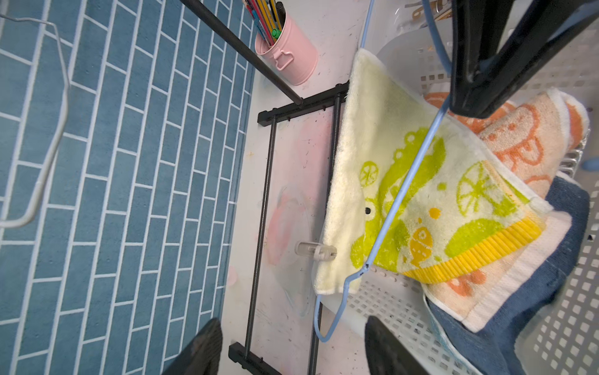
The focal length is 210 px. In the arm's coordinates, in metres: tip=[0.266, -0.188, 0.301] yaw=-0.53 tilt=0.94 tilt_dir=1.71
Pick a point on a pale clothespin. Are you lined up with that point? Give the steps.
Pale clothespin: at (316, 252)
Spot straight below the gripper: (410, 275)
Gap right in the picture ≈ -0.073 m
Gap up in the picture ≈ 0.026 m
Picture right, in the arm's axes = (cos(yaw), sin(yaw)) = (cos(-0.53), sin(-0.53)) = (0.863, -0.506)
Picture up, in the arm's axes = (-sin(yaw), cos(yaw)) = (0.506, 0.863)
Move = gap right × picture right + gap up × picture up = -0.073 × (0.863, -0.506) + 0.026 × (0.506, 0.863) = (-0.050, 0.059) m
Goal = tip + move = (0.266, -0.188) + (-0.050, 0.059) = (0.216, -0.129) m
Distance to move = √((-0.050)² + 0.059²) = 0.077 m
Lined up (within 0.02 m)? 0.077 ≥ 0.02, so no
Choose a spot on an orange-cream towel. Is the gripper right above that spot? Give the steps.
Orange-cream towel: at (518, 139)
Spot straight below the gripper: (410, 275)
Gap right in the picture ≈ 0.114 m
Gap up in the picture ≈ 0.126 m
Picture right, in the arm's axes = (cos(yaw), sin(yaw)) = (cos(-0.53), sin(-0.53)) = (0.863, -0.506)
Picture up, in the arm's axes = (-sin(yaw), cos(yaw)) = (0.506, 0.863)
Move = gap right × picture right + gap up × picture up = 0.114 × (0.863, -0.506) + 0.126 × (0.506, 0.863) = (0.162, 0.051) m
Goal = tip + move = (0.266, -0.188) + (0.162, 0.051) = (0.428, -0.137) m
Distance to move = √(0.162² + 0.051²) = 0.170 m
Lined up (within 0.02 m)? 0.170 ≥ 0.02, so no
